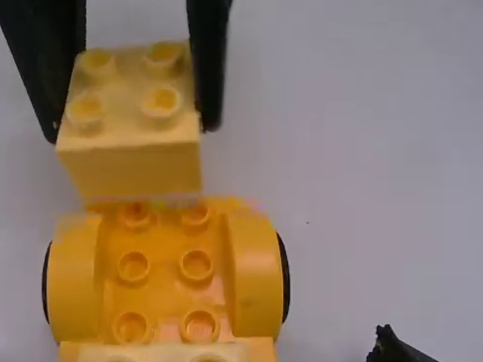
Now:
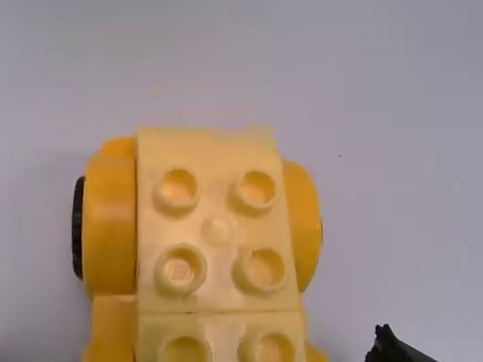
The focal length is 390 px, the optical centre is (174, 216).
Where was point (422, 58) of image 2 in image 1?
[400, 127]
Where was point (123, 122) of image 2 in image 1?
hidden
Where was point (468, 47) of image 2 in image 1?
[448, 115]
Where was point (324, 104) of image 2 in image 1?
[299, 176]
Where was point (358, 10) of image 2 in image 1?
[330, 92]
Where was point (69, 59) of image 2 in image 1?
hidden
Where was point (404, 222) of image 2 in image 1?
[393, 287]
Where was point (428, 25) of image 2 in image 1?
[404, 99]
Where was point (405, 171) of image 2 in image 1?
[390, 235]
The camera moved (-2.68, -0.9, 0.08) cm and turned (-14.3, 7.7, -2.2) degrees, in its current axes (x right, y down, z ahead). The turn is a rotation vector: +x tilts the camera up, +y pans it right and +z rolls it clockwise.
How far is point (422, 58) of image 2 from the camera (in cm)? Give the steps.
Same point in image 1: (400, 127)
Lens distortion: small
With the camera's turn undone = (400, 127) rotated by (14.3, -7.7, 2.2) degrees = (356, 35)
Parallax in x = 356 - 422 = -66 px
Pixels from centre = 356 - 174 = 182 px
Depth = (focal length · move right - pixels from centre · move ahead) / parallax = (390 · (-2.68) - 182 · 0.08) / (-66) = (-1045.2 - 14.56) / (-66) = -1059.76 / (-66) = 16.1 cm
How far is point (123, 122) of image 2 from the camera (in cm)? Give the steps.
Same point in image 1: hidden, so can't triangulate
Estimated depth ≈ 13.0 cm
